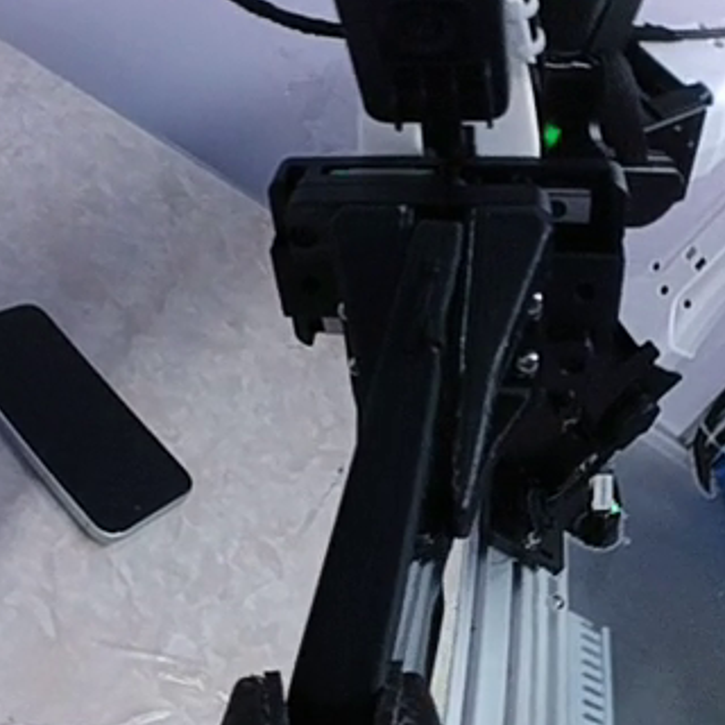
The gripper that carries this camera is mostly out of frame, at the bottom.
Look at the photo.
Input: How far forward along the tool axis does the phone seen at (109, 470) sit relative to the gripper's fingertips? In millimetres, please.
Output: 252
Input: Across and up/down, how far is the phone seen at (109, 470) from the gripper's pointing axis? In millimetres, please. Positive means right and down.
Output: [-103, 154]
